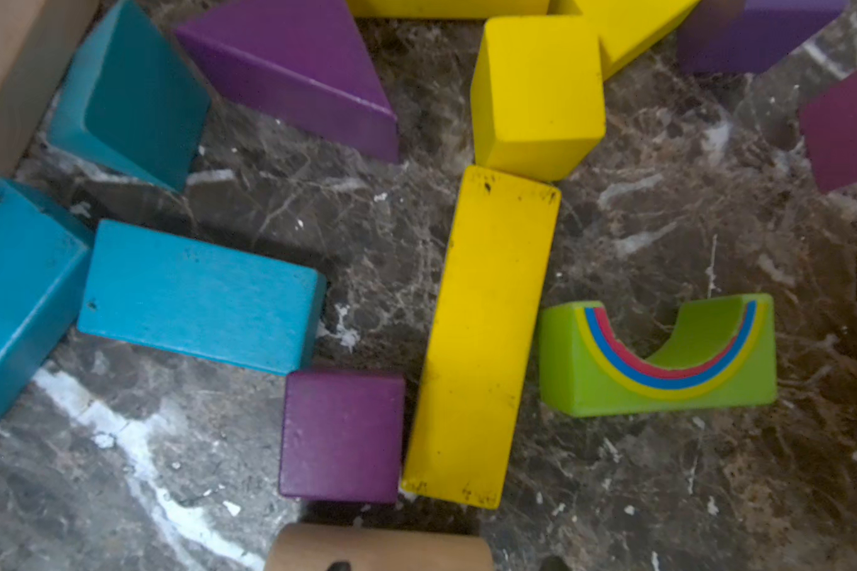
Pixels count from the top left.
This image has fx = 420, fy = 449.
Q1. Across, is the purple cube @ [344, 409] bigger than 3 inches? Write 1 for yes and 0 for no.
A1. 0

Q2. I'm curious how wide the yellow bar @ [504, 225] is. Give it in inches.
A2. 1.1

